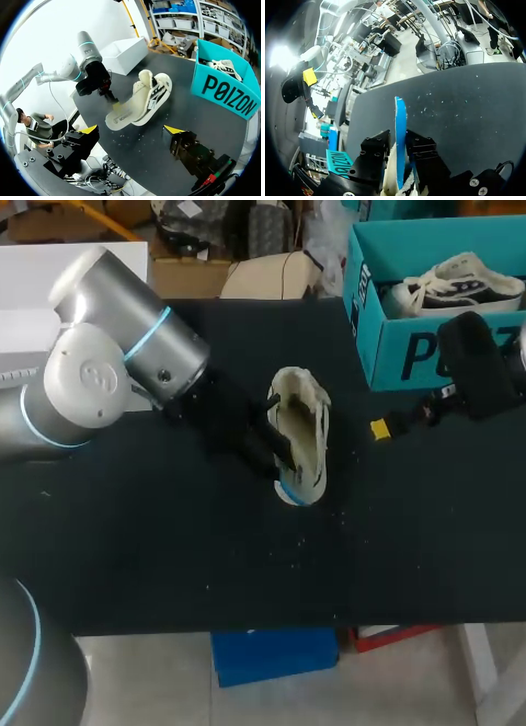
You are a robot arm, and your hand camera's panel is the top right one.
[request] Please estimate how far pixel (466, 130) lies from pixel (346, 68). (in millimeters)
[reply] 4276 mm
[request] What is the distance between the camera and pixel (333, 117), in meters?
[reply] 1.578 m
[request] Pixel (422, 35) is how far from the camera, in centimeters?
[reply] 75.3 cm
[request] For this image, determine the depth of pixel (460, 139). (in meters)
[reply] 0.117 m
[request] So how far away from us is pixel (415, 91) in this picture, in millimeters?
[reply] 229 mm
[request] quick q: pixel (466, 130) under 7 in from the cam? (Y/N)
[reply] Y
